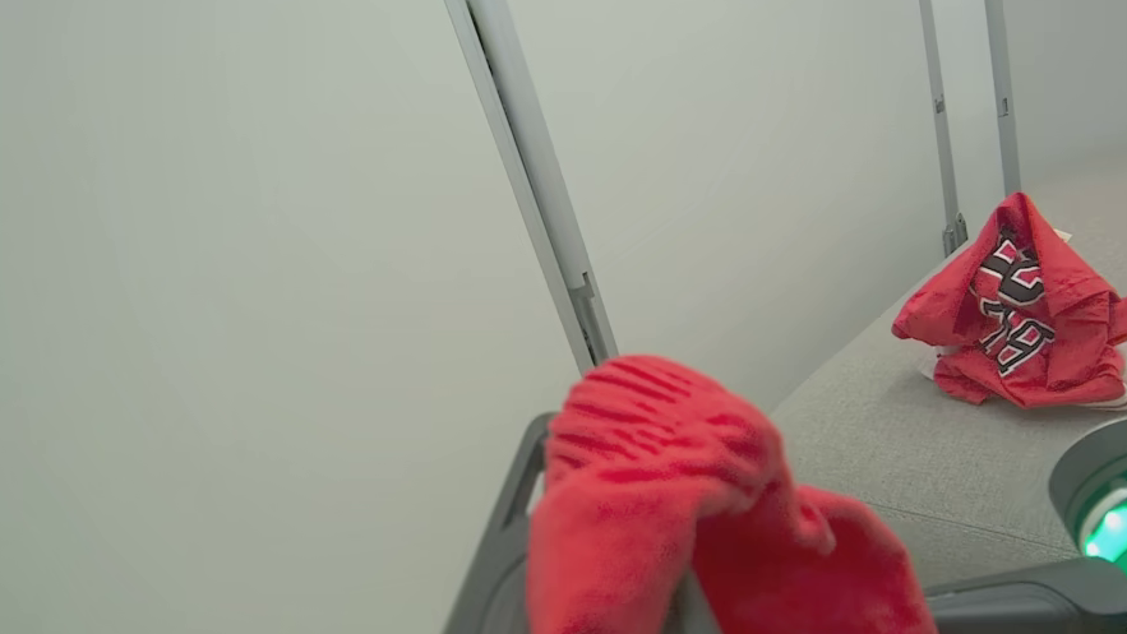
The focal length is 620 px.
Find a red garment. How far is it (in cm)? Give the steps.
Location: (1022, 311)
Edges: (950, 263), (1111, 401)
Size in the image = √((1111 - 950)² + (401 - 263)²) = 212 px
Actual size ≈ 14.8 cm
Depth = focal length × actual size / size in the image = 620 × 14.8 / 212 = 43.3 cm
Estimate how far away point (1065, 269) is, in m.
0.440
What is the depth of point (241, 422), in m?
0.552
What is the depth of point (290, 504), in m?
0.584
